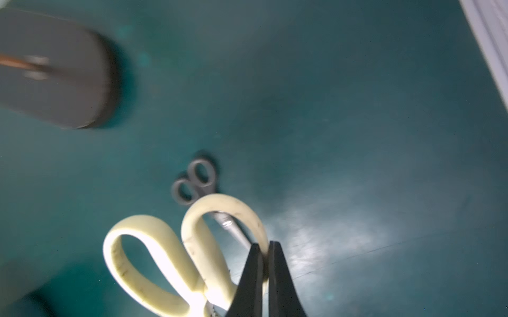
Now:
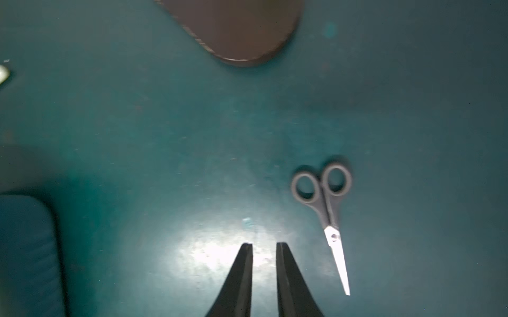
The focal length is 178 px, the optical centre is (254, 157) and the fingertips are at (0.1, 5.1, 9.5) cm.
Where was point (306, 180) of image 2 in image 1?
[183, 185]
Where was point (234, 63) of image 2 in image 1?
[89, 127]
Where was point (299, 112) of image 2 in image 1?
[156, 134]
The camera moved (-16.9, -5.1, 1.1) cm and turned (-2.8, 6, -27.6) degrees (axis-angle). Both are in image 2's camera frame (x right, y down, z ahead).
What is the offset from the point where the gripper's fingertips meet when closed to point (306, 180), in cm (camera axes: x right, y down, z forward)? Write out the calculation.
Same point in image 1: (183, 185)
Lens distortion: small
Without the rotation = (183, 185) rotated by (2.8, -6, 27.6) degrees = (158, 135)
Parallax in x = 158 - 306 = -148 px
Pixels from centre = 158 - 254 = -96 px
Depth = (focal length · move right - pixels from centre · move ahead) / parallax = (178 · (-16.9) - (-96) · 1.1) / (-148) = (-3008.2 - (-105.6)) / (-148) = -2902.6 / (-148) = 19.6 cm
Right of the camera ≈ 5.7 cm
Down from the camera ≈ 2.3 cm
Offset = (right, down, depth) - fingertips = (5.7, 2.3, 19.6) - (0.1, 5.1, 9.5) = (5.6, -2.8, 10.1) cm
Between the fingers? no
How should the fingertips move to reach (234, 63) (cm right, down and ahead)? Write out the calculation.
Same point in image 1: (89, 127)
Lens distortion: small
Without the rotation = (89, 127) rotated by (2.8, -6, 27.6) degrees = (88, 27)
Parallax in x = 88 - 234 = -146 px
Pixels from centre = 88 - 254 = -166 px
Depth = (focal length · move right - pixels from centre · move ahead) / parallax = (178 · (-16.9) - (-166) · 1.1) / (-146) = (-3008.2 - (-182.6)) / (-146) = -2825.6 / (-146) = 19.4 cm
Right of the camera ≈ -2.2 cm
Down from the camera ≈ -9.6 cm
Offset = (right, down, depth) - fingertips = (-2.2, -9.6, 19.4) - (0.1, 5.1, 9.5) = (-2.3, -14.7, 9.9) cm
Between the fingers? no
